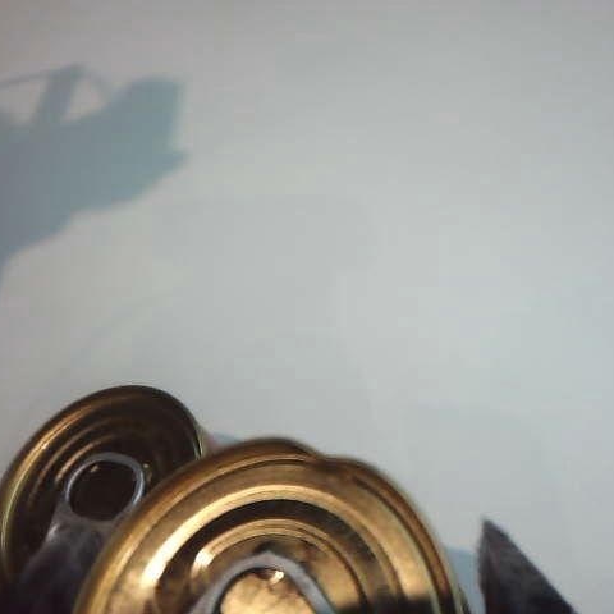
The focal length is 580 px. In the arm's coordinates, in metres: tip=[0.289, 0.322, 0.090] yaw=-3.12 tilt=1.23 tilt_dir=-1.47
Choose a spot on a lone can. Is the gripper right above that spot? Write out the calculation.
Lone can: at (94, 481)
Where the gripper would land: (289, 531)
Offset right in the picture ≈ -0.056 m
Offset up in the picture ≈ 0.020 m
Picture right, in the arm's axes = (cos(yaw), sin(yaw)) = (cos(-3.12), sin(-3.12)) = (-1.000, -0.022)
Picture up, in the arm's axes = (-sin(yaw), cos(yaw)) = (0.022, -1.000)
Move = offset right * picture right + offset up * picture up = -0.056 * (-1.000, -0.022) + 0.020 * (0.022, -1.000) = (0.056, -0.019) m
New position = tip + move = (0.289, 0.322) + (0.056, -0.019) = (0.345, 0.303) m
Length of the move = sqrt(0.056^2 + (-0.019)^2) = 0.059 m
Lined up (within 0.02 m)? 0.059 >= 0.02, so no
